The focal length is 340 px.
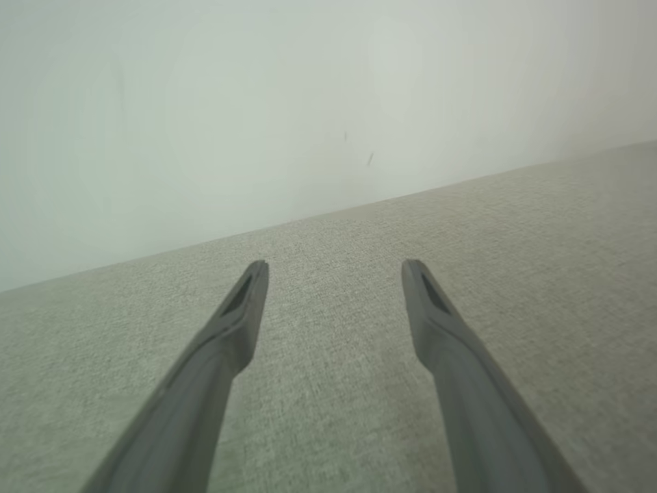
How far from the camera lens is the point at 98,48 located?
32.1 cm

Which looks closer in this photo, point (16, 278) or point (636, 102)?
point (16, 278)

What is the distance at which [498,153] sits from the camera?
0.545m

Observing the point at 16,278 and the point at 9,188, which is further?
the point at 16,278

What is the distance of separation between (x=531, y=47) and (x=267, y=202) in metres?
0.449

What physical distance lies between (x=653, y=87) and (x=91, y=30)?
0.898 m

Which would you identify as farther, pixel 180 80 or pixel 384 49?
pixel 384 49

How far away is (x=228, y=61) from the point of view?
0.364 m

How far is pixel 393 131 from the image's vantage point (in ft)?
1.527

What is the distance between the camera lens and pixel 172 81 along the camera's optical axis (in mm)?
354

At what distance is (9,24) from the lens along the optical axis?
0.290 meters

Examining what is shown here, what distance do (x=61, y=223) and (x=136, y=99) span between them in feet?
0.537

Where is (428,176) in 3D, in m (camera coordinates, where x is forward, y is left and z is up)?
(0.515, -0.153, 0.108)

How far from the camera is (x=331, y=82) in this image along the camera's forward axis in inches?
16.16

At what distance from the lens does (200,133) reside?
1.258 ft

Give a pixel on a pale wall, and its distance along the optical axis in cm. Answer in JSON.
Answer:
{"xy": [234, 103], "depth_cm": 38.3}

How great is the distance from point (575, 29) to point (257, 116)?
506 millimetres

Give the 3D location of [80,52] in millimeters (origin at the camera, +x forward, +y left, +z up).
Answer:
(317, 239, 188)
